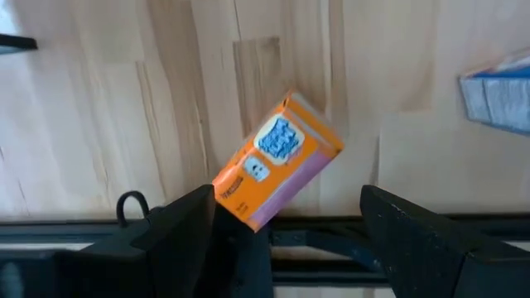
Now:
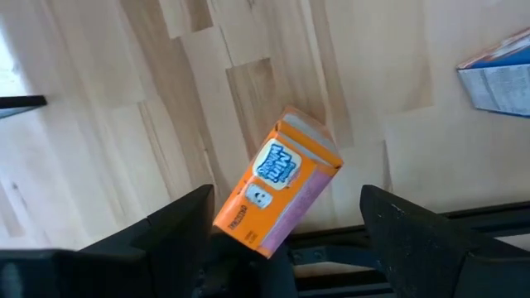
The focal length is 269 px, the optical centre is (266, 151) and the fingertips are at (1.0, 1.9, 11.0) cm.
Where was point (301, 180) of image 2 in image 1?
[301, 159]
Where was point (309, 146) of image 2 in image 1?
[314, 125]
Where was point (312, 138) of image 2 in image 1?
[318, 119]
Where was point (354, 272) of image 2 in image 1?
[328, 259]
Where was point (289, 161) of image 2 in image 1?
[292, 137]
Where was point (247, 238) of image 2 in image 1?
[238, 209]
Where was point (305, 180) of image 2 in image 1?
[305, 159]
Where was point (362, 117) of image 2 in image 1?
[361, 111]
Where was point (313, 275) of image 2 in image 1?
[288, 257]
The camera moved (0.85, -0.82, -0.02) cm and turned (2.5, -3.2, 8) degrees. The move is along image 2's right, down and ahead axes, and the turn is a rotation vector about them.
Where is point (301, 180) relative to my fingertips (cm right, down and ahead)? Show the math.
Same point in image 1: (301, 159)
Lens distortion: small
With the camera's turn undone = (301, 159) rotated by (-2.5, 3.2, -8) degrees = (318, 165)
Parallax in x = 318 - 301 = 17 px
Pixels from centre = 318 - 266 = 52 px
Depth = (focal length · move right - pixels from centre · move ahead) / parallax = (269 · 0.85 - 52 · (-0.02)) / 17 = (228.65 - (-1.04)) / 17 = 229.69 / 17 = 13.5 cm
Right of the camera = (x - centre x) · depth / focal length = (301 - 266) · 13.5 / 269 = 1.8 cm
Down from the camera = (y - centre y) · depth / focal length = (180 - 151) · 13.5 / 269 = 1.5 cm
From the fingertips = (right, down, depth) - fingertips = (1.8, 1.5, 13.5) - (1.0, 1.9, 11.0) = (0.8, -0.4, 2.5) cm
Between the fingers? no
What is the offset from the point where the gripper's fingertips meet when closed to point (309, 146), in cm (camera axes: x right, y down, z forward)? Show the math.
Same point in image 1: (314, 125)
Lens distortion: small
With the camera's turn undone = (314, 125) rotated by (-2.5, 3.2, -8) degrees = (326, 129)
Parallax in x = 326 - 309 = 17 px
Pixels from centre = 326 - 266 = 60 px
Depth = (focal length · move right - pixels from centre · move ahead) / parallax = (269 · 0.85 - 60 · (-0.02)) / 17 = (228.65 - (-1.2)) / 17 = 229.85 / 17 = 13.5 cm
Right of the camera = (x - centre x) · depth / focal length = (309 - 266) · 13.5 / 269 = 2.2 cm
Down from the camera = (y - centre y) · depth / focal length = (146 - 151) · 13.5 / 269 = -0.3 cm
From the fingertips = (right, down, depth) - fingertips = (2.2, -0.3, 13.5) - (1.0, 1.9, 11.0) = (1.2, -2.2, 2.5) cm
Between the fingers? no
